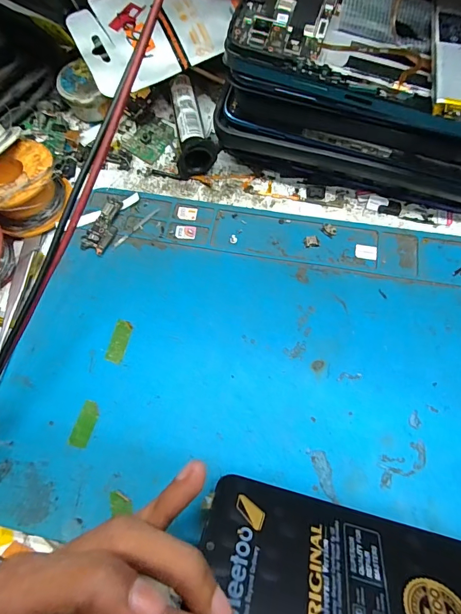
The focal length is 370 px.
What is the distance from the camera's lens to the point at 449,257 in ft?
0.727

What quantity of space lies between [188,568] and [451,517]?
0.129 meters

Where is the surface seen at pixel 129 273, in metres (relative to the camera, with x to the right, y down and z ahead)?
(-0.061, -0.020, 0.224)

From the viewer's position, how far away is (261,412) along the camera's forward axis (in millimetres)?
194

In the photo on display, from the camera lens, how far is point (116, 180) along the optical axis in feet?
0.824

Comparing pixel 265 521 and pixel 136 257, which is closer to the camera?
pixel 265 521

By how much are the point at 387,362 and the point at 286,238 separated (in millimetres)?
93

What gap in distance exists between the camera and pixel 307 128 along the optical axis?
0.204 meters

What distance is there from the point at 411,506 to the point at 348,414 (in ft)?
0.161

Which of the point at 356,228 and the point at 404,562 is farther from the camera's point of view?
the point at 356,228

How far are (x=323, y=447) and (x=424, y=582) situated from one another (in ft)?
0.206

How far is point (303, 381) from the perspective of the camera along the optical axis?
198mm

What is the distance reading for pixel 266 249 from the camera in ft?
0.746

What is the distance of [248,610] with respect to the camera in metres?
0.131

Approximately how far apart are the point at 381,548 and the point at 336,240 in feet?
0.524

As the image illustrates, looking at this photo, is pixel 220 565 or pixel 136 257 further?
pixel 136 257

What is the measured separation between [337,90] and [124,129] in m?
0.156

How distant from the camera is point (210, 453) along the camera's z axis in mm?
187

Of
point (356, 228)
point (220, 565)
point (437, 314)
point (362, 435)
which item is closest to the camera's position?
point (220, 565)

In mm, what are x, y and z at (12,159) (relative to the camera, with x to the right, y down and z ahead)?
(-131, -89, 223)

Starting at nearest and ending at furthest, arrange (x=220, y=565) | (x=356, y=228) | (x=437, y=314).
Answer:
(x=220, y=565) → (x=437, y=314) → (x=356, y=228)

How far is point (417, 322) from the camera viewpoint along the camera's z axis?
0.208 meters

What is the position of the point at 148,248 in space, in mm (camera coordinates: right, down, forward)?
(-51, -36, 230)
